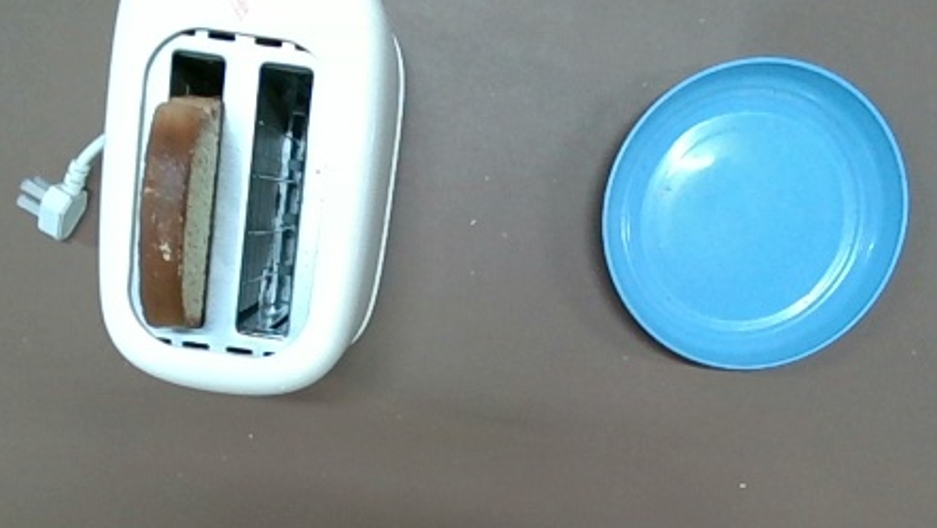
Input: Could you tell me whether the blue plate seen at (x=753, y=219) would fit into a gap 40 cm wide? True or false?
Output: True
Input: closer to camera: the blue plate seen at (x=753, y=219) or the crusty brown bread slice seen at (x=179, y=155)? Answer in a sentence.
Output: Looking at the blue plate seen at (x=753, y=219) and the crusty brown bread slice seen at (x=179, y=155), the camera sits closer to the crusty brown bread slice.
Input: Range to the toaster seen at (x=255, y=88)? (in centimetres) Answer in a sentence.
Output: The image puts the toaster seen at (x=255, y=88) at a depth of 38.6 cm.
